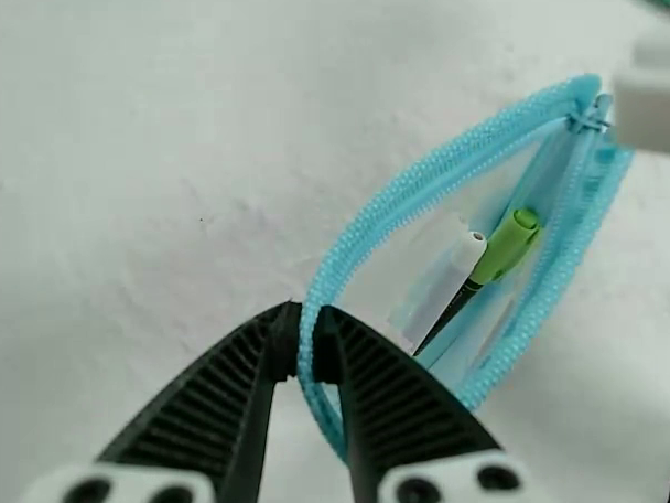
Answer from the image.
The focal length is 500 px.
Say the depth of pixel <130, 180>. In inches, please. Roughly is fine.
Answer:
13 inches
From the camera's point of view, is pixel <172, 451> or pixel <270, 178> farther away?
Answer:
pixel <270, 178>
Checking: how far is pixel <149, 229> from my camera right now, in inches? Roughly is fine.
Answer:
13 inches
Range to pixel <73, 34>, in inches? Roughly is fine.
Answer:
14 inches
i need the depth for pixel <119, 333>
In inches, please. Roughly is fine.
Answer:
12 inches
